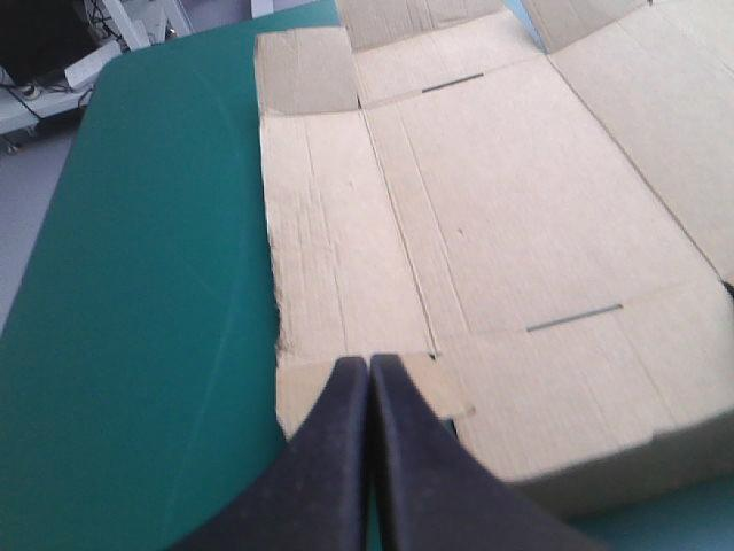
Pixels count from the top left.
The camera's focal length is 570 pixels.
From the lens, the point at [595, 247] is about 0.381 meters away.
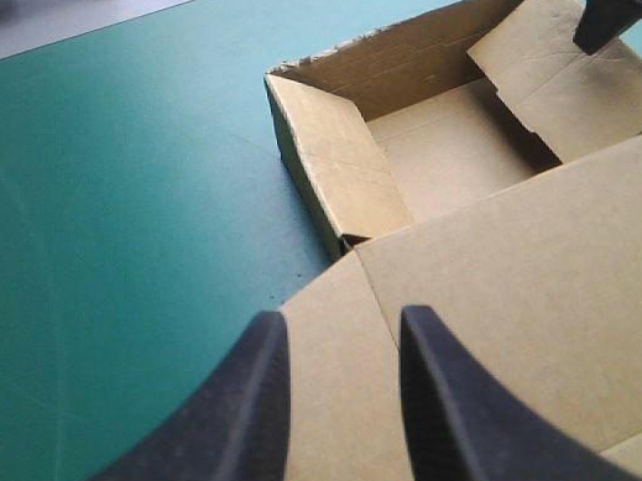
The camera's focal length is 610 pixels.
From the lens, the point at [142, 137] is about 0.620 meters away.
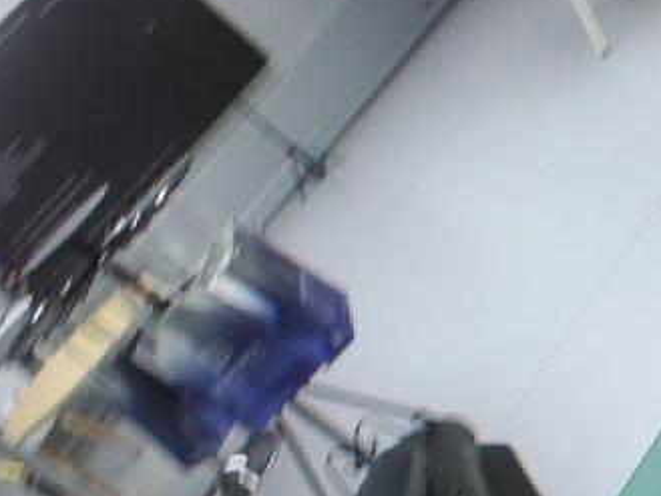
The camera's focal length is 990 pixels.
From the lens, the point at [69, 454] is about 3.985 meters away.
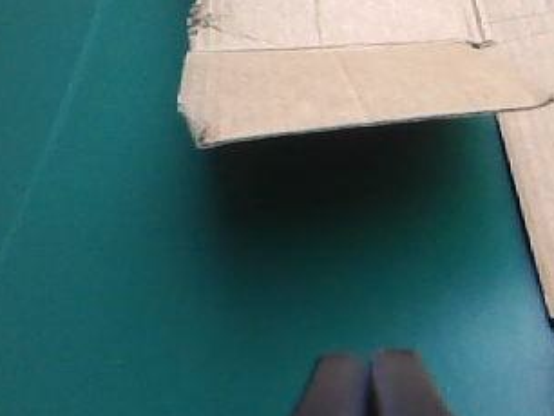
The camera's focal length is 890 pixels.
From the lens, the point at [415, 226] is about 0.268 meters away.
